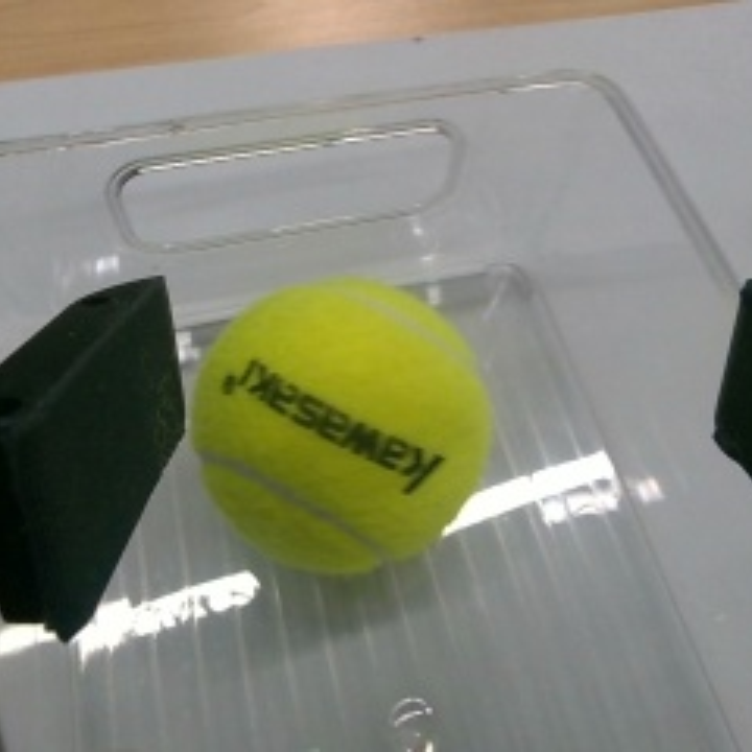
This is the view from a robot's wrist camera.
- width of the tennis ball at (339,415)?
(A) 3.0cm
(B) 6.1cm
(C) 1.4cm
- B
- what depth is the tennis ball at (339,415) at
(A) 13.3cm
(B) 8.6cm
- A
